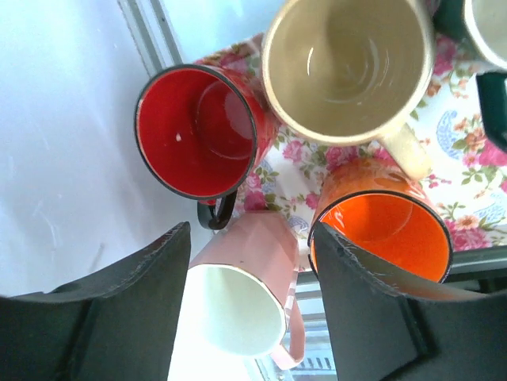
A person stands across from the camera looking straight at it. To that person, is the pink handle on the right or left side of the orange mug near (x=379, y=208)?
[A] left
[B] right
[B] right
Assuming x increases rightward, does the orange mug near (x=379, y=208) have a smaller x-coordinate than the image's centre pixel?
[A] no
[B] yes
[A] no
